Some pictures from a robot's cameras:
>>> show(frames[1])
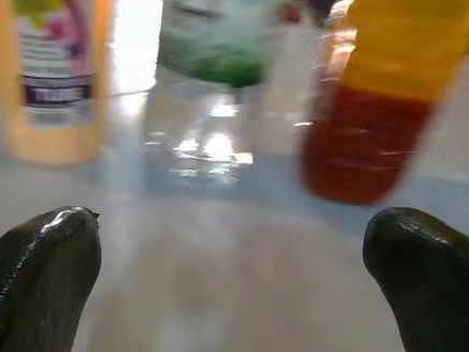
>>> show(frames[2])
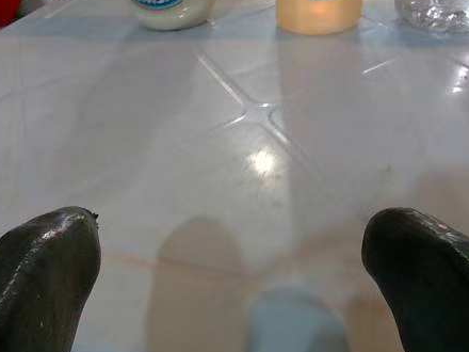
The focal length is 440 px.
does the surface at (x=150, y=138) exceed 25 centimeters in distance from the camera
no
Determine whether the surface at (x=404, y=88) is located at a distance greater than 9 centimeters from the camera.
yes
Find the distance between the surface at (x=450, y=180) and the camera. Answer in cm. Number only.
15.7
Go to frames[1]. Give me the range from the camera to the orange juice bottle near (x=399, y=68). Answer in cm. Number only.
20.3
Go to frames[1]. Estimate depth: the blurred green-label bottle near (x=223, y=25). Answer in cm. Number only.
19.6
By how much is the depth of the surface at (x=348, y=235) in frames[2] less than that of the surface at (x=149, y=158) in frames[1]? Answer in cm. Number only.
10.6
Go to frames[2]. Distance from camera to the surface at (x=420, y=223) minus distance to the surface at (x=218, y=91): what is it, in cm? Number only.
-13.9
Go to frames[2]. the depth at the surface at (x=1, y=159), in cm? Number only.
19.4
